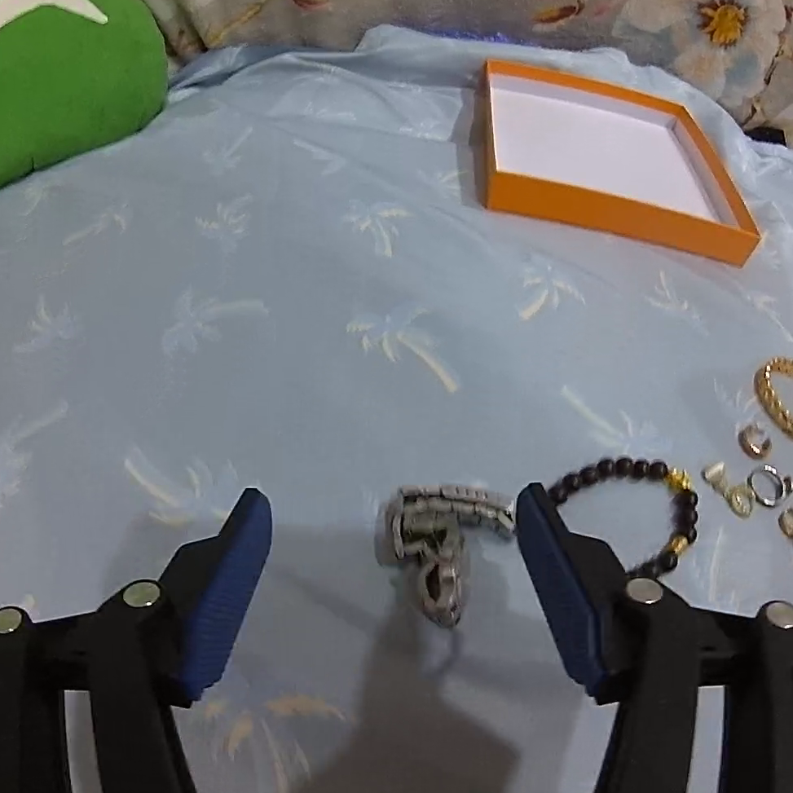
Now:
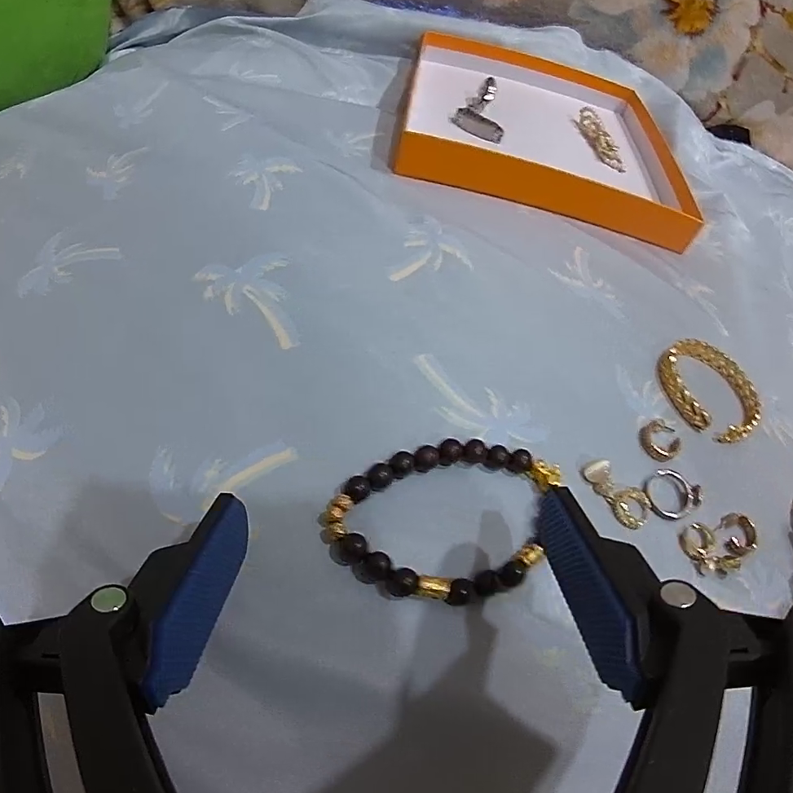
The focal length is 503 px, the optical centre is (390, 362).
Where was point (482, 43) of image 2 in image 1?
[540, 69]
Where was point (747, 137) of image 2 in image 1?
[782, 137]
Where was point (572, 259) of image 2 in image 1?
[660, 284]
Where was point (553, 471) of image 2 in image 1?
[683, 476]
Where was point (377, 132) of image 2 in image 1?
[461, 168]
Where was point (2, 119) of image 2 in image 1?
[78, 167]
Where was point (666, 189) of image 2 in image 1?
[722, 204]
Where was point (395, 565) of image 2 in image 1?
hidden
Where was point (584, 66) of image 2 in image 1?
[635, 85]
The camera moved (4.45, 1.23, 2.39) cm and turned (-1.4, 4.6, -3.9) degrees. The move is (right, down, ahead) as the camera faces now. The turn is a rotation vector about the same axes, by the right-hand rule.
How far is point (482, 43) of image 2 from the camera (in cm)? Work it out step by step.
Same point in image 1: (540, 69)
Lens distortion: too large to triangulate
Depth by eye ≈ 38.0 cm
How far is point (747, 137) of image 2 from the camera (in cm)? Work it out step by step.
Same point in image 1: (782, 137)
Lens distortion: too large to triangulate
Depth by eye ≈ 48.0 cm
